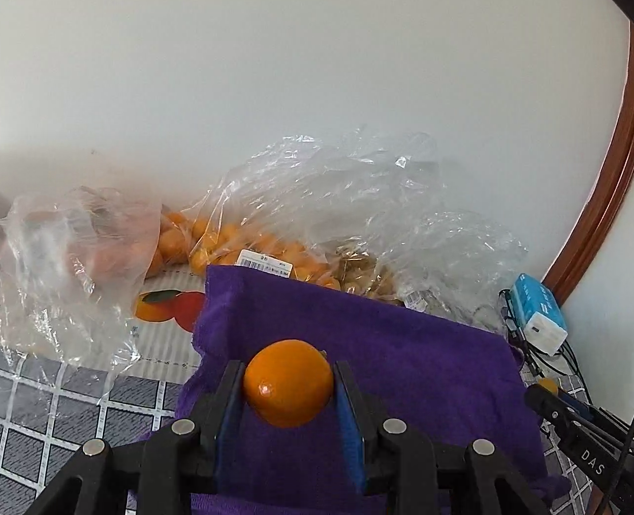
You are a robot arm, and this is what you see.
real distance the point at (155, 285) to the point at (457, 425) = 0.335 meters
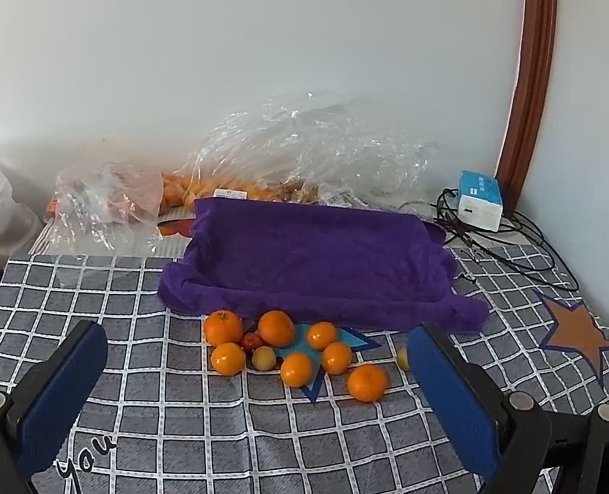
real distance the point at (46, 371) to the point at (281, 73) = 0.608 meters
